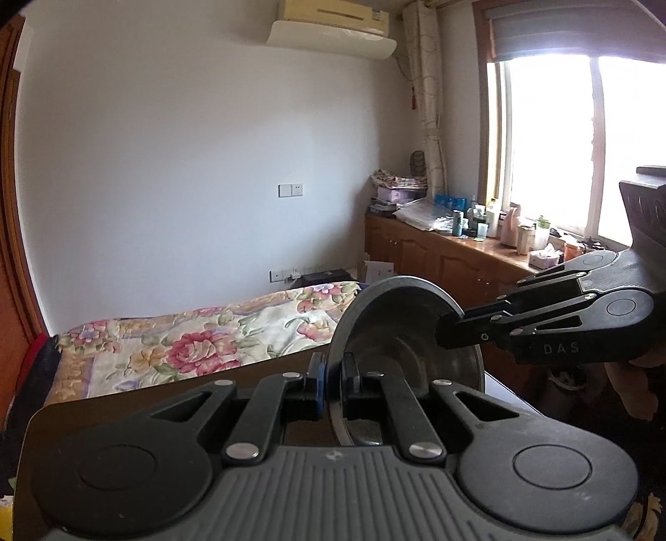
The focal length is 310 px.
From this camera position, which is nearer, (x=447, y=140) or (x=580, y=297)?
(x=580, y=297)

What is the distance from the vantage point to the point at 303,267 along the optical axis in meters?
2.20

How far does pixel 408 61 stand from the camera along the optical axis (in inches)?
72.99

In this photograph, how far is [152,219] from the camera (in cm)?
162.5

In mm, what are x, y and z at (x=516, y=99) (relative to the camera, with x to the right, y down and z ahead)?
(1123, -1174, 1408)

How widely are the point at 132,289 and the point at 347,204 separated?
1.60 metres

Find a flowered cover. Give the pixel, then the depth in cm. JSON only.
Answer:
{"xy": [200, 337], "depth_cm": 108.8}

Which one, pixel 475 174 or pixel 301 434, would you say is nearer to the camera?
pixel 301 434

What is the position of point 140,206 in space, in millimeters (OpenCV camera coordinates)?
(-1195, -500, 1558)

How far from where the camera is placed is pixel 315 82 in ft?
5.64

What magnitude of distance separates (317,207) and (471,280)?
1.14 meters

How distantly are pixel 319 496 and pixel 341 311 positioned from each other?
124.9 centimetres

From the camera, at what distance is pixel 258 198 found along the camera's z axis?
1884 millimetres

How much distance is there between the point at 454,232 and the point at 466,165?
53.1 centimetres

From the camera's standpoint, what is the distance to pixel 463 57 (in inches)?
57.37

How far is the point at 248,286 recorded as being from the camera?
207.5 centimetres

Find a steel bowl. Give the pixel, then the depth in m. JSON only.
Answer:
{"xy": [391, 328], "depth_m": 0.197}

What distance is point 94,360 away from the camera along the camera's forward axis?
0.84m

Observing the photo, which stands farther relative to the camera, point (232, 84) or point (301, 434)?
point (232, 84)
